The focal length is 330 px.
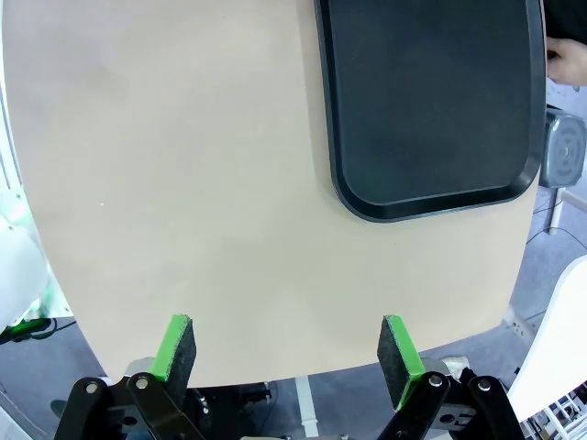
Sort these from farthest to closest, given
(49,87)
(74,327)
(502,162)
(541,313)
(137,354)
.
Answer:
1. (541,313)
2. (74,327)
3. (137,354)
4. (502,162)
5. (49,87)

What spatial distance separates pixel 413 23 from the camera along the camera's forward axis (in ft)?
0.812

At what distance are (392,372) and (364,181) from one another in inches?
8.87

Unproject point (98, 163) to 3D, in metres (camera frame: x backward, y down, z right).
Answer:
(-0.269, -0.061, -0.184)

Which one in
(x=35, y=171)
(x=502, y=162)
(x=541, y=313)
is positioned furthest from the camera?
(x=541, y=313)

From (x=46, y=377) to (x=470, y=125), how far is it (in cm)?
238.3

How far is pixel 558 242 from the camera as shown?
152.0cm

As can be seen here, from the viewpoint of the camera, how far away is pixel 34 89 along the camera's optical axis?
226 mm

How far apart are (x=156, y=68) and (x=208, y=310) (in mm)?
254

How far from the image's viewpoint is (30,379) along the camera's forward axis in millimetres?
1521

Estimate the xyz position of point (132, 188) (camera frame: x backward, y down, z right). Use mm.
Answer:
(-284, -38, -153)

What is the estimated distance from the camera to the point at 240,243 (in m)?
0.323

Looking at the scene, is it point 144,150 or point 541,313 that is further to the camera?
point 541,313

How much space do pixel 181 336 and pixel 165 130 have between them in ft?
0.703

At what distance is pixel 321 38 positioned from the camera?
240 mm

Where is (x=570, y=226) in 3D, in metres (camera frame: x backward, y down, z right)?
(-1.489, -0.011, 1.650)

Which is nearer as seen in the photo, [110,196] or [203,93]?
[203,93]

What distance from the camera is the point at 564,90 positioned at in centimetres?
112.7

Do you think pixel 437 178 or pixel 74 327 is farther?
pixel 74 327

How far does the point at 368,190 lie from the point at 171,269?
0.214m

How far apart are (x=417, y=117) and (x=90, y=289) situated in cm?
39.3

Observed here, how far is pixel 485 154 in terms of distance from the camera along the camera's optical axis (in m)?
0.312

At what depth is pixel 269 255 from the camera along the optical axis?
33.2 cm
